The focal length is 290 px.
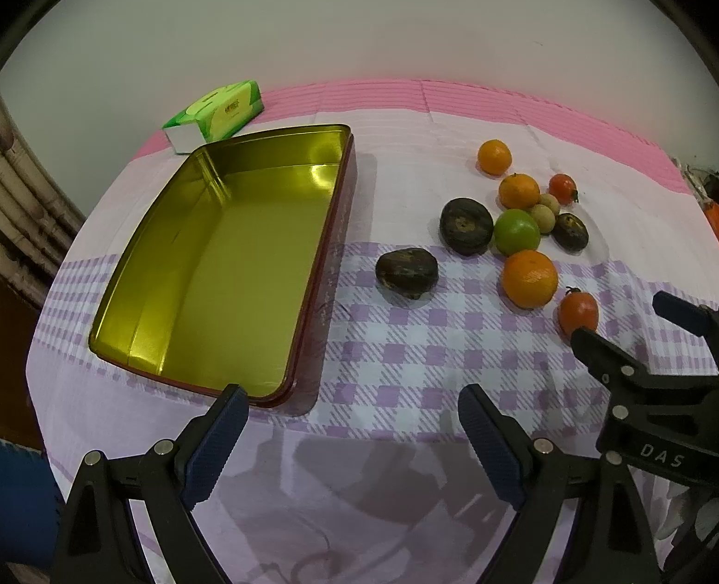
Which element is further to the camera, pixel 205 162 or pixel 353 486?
pixel 205 162

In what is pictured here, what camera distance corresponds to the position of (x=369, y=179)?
10.15 inches

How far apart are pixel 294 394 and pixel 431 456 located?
8.6 centimetres

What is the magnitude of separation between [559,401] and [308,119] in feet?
1.38

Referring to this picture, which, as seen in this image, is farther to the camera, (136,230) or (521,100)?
(521,100)

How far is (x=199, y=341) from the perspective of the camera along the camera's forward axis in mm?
189

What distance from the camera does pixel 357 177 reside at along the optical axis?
26.1 cm

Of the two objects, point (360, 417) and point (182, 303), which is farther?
point (182, 303)

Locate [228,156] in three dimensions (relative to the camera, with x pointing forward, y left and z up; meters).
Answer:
(0.263, 0.141, 0.149)

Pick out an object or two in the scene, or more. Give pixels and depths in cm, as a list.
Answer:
- open gold-lined tin [226, 281]: 21.3 cm
- green tissue pack [217, 114]: 30.5 cm

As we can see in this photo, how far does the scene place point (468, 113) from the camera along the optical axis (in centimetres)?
32.8

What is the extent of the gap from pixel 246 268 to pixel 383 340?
4.86 inches

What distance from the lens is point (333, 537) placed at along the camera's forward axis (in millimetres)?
119

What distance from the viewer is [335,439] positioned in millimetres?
150

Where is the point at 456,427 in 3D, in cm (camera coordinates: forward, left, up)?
(14.7, -5.7, -7.8)

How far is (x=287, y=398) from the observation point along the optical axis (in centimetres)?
12.3

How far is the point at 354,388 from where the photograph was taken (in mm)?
164

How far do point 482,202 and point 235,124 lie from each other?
1.170 ft
